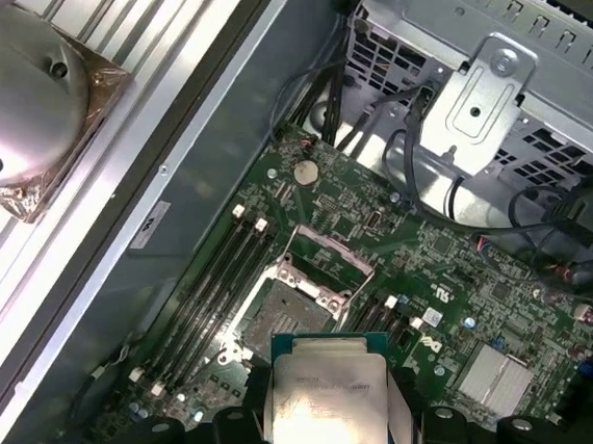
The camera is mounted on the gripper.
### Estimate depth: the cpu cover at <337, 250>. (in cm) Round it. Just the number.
32

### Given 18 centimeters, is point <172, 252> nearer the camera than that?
no

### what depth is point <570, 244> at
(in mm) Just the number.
320

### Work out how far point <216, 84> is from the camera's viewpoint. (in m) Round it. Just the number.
0.19

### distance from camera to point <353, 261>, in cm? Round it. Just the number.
32

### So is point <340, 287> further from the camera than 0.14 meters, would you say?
yes

